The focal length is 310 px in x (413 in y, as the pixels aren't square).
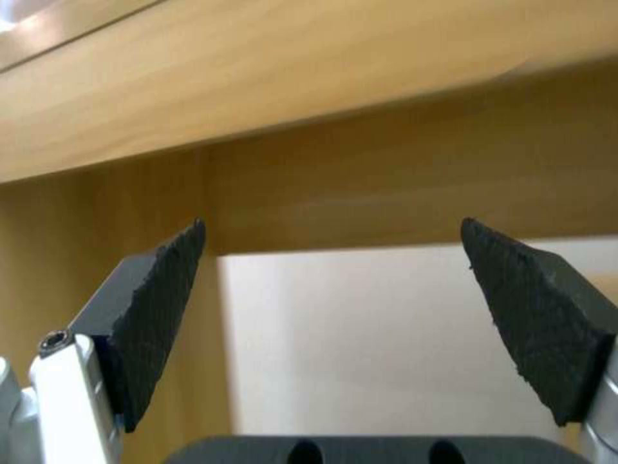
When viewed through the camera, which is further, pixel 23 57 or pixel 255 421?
pixel 255 421

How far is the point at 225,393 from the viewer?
606 millimetres

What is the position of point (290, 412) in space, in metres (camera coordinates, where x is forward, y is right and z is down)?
(0.969, -0.059, 0.421)

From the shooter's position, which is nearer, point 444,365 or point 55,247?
point 55,247

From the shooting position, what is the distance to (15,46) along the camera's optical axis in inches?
11.28

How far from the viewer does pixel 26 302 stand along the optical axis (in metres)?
0.32

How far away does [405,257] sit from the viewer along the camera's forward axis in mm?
775

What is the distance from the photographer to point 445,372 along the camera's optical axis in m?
0.76

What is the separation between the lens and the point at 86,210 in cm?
37.3

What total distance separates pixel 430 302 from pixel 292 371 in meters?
0.44

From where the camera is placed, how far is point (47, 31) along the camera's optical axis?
0.27 meters

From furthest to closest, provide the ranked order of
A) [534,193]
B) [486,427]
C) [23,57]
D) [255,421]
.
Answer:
[255,421], [486,427], [534,193], [23,57]

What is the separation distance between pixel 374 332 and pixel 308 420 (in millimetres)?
308

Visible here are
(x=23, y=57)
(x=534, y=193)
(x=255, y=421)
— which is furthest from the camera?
(x=255, y=421)

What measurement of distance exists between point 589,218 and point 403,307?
1.511 ft

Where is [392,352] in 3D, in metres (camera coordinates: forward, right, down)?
(0.815, 0.218, 0.238)

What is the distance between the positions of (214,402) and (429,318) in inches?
20.31

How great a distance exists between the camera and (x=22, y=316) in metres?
0.32

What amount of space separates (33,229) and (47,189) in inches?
1.36

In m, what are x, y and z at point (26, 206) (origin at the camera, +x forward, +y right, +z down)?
(0.321, -0.292, -0.019)

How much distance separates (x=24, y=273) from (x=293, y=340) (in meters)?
0.70

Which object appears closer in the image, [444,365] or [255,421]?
[444,365]

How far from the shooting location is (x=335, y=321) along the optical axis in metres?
0.88
